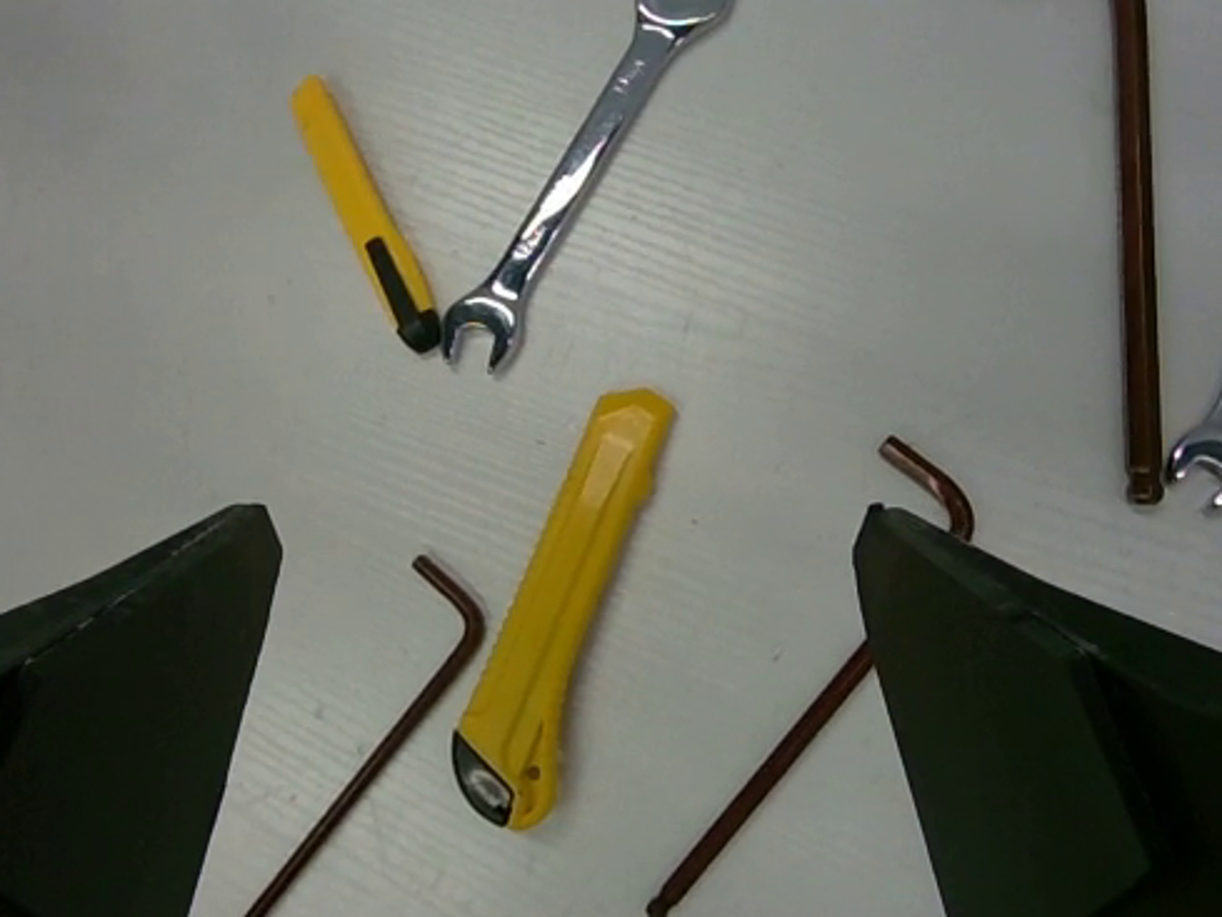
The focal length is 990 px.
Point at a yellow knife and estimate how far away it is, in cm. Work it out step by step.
Location: (508, 733)
Opposite edges: (488, 818), (621, 394)
Size in pixels = sqrt((621 - 488)**2 + (818 - 394)**2) = 444 px
Actual size ~ 12.3 cm
Distance = focal length * actual size / size in pixels = 990 * 12.3 / 444 = 27.4 cm
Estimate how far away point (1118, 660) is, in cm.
8.3
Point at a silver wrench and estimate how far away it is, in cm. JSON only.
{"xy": [670, 18], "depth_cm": 30.2}
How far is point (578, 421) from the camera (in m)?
0.293
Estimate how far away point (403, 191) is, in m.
0.319
